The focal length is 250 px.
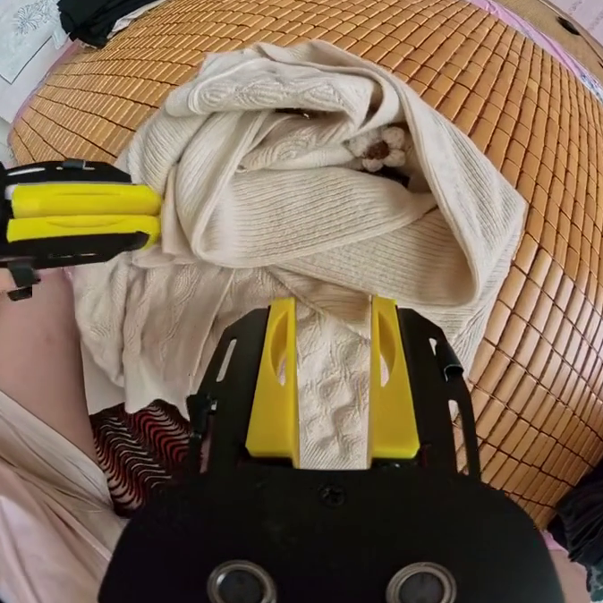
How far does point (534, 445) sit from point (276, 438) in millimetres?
291

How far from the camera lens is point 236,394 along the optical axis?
75mm

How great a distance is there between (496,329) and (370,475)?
20.2cm

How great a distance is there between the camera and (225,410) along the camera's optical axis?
7.0 cm

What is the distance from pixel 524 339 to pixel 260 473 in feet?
0.81

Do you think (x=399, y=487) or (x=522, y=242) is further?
(x=522, y=242)

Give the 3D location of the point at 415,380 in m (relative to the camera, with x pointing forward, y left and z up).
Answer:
(0.072, -0.036, -0.025)

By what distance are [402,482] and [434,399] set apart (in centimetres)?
3.0

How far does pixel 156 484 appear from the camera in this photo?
0.27m

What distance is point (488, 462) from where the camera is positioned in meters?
0.17

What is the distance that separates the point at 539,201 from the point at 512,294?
12.0 centimetres

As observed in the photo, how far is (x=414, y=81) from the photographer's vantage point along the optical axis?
0.20 metres

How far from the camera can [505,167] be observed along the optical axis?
18.3 centimetres

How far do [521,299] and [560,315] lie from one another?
0.201 feet

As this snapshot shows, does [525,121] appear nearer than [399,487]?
No

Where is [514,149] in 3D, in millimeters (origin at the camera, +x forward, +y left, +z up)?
(183, -233, 173)

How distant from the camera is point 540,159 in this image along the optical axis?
17.9 centimetres

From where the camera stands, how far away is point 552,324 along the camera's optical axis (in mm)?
167

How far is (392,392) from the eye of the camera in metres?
0.07

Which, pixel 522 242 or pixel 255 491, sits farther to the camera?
pixel 522 242

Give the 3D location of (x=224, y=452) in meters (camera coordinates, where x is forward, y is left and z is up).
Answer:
(0.060, 0.022, -0.040)
